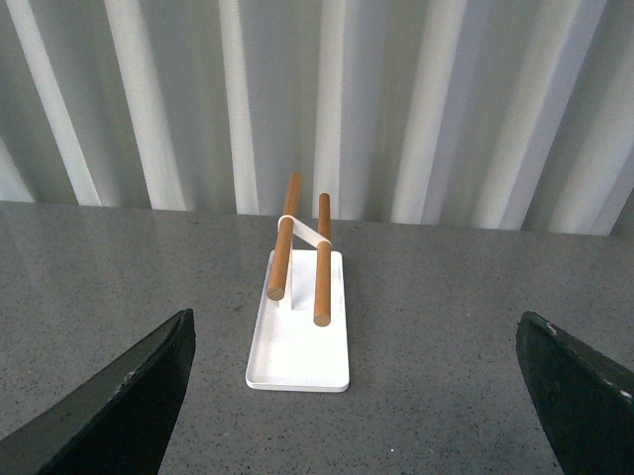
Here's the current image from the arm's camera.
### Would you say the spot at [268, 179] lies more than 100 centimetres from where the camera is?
No.

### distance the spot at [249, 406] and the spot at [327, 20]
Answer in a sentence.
The distance is about 49.8 centimetres.

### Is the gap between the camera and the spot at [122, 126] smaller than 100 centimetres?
Yes.

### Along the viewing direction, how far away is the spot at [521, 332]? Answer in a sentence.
The spot at [521, 332] sits about 9.9 centimetres away.

